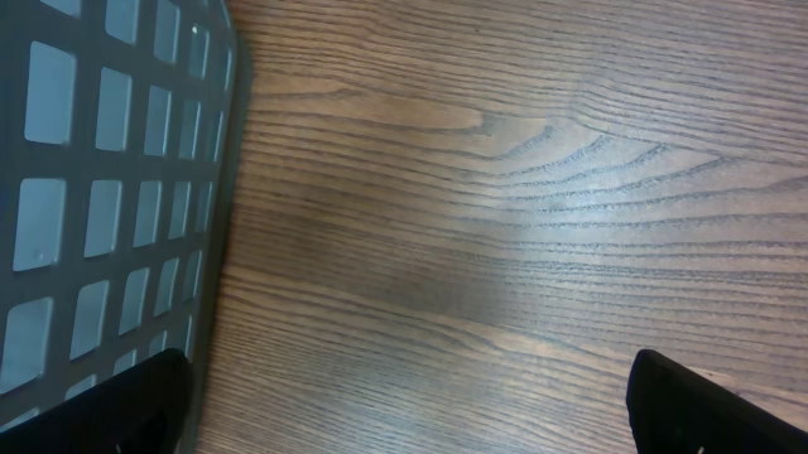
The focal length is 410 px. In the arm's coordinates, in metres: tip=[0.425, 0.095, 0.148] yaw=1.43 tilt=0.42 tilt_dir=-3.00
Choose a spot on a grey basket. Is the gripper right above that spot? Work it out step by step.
Grey basket: pixel (119, 149)
Where the gripper would land: (434, 270)
Error right in the picture: about -0.106 m
Error up in the picture: about 0.058 m
Picture right, in the arm's axes = (cos(yaw), sin(yaw)) = (cos(1.43), sin(1.43)) = (0.140, 0.990)
Picture up, in the arm's axes = (-sin(yaw), cos(yaw)) = (-0.990, 0.140)
Move = error right * picture right + error up * picture up = -0.106 * (0.140, 0.990) + 0.058 * (-0.990, 0.140) = (-0.072, -0.097) m
Goal = tip + move = (0.425, 0.095) + (-0.072, -0.097) = (0.353, -0.002) m
Length of the move = sqrt((-0.072)^2 + (-0.097)^2) = 0.121 m
Lined up (within 0.02 m)? 0.121 >= 0.02, so no
